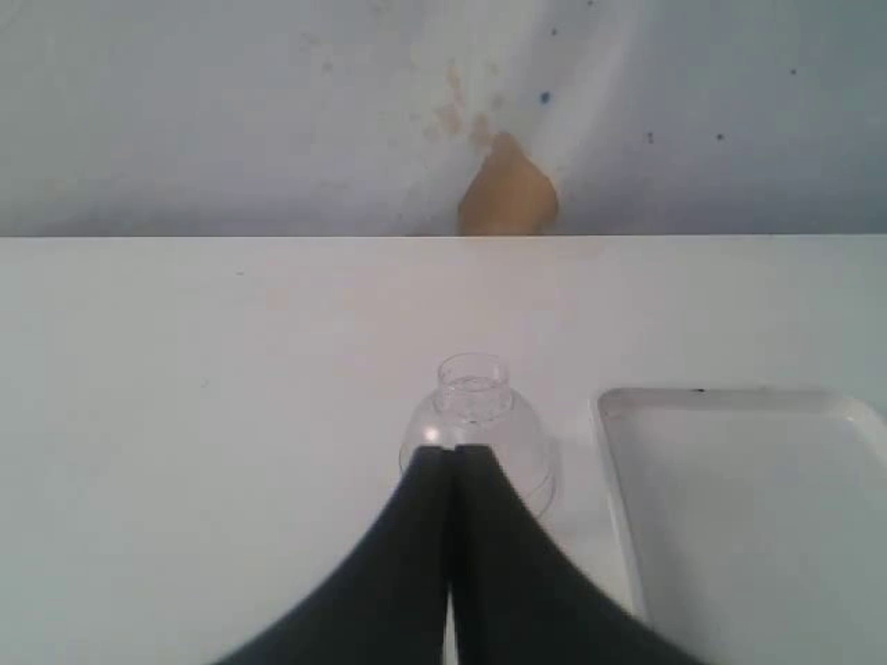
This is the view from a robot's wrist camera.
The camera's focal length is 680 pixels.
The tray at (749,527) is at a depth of 364 mm.
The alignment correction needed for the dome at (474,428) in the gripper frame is 16 mm right and 119 mm down.
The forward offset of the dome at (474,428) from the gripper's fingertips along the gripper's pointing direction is 216 mm.
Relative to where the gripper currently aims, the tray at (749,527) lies 161 mm right and 167 mm down.
